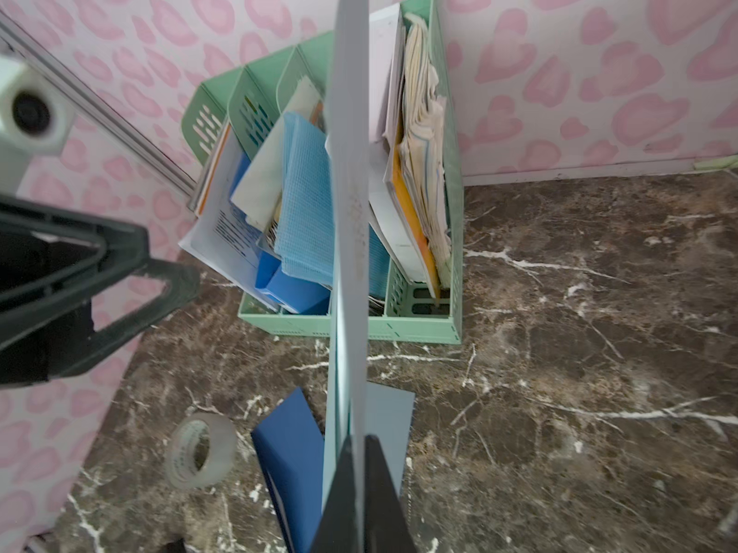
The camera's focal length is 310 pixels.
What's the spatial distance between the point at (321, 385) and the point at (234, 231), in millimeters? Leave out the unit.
252

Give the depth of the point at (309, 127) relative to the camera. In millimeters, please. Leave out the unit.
316

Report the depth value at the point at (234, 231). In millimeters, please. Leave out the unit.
366

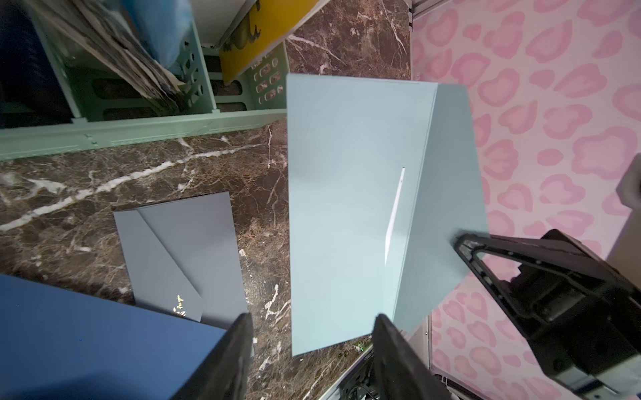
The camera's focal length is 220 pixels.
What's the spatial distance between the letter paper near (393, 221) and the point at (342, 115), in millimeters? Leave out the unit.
93

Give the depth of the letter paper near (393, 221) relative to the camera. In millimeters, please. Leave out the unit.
185

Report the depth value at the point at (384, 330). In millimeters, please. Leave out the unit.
87

